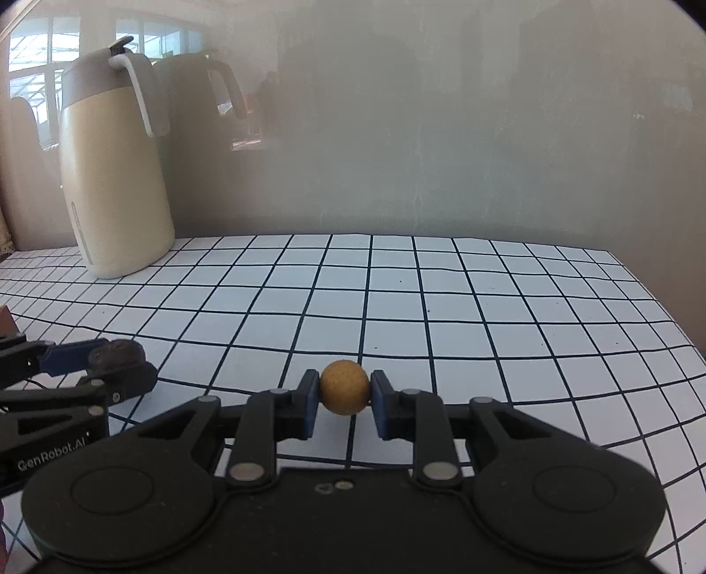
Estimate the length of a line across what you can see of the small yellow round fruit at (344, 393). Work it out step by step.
Actual size ≈ 2.3 cm
Opposite edges: (344, 360), (344, 415)
Size in the image = 415 − 360 = 55 px
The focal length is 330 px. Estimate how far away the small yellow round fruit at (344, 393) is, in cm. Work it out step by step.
Depth = focal length × actual size ÷ size in the image = 330 × 2.3 ÷ 55 = 13.8 cm
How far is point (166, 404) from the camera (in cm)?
18.0
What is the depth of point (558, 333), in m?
0.218
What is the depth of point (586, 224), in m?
0.356
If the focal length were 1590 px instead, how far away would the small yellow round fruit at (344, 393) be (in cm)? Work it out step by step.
Depth = focal length × actual size ÷ size in the image = 1590 × 2.3 ÷ 55 = 66.5 cm
